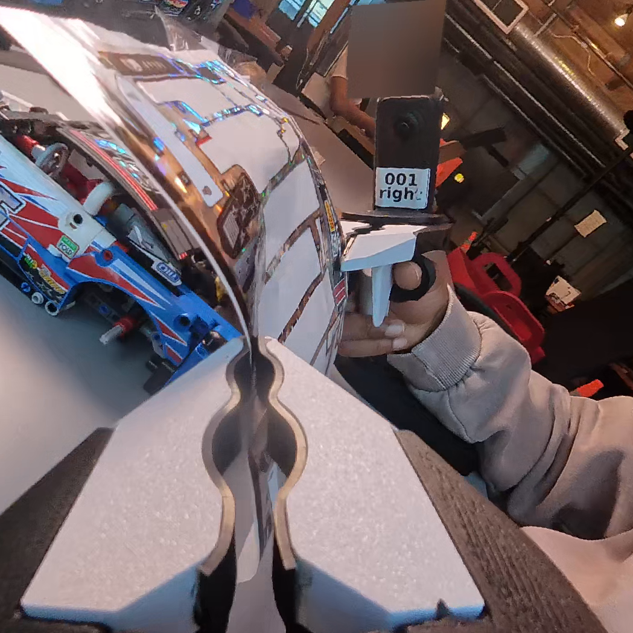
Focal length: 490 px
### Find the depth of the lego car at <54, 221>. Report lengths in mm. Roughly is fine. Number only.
231

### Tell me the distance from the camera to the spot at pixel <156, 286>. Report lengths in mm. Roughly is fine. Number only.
235

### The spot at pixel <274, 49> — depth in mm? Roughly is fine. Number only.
4233

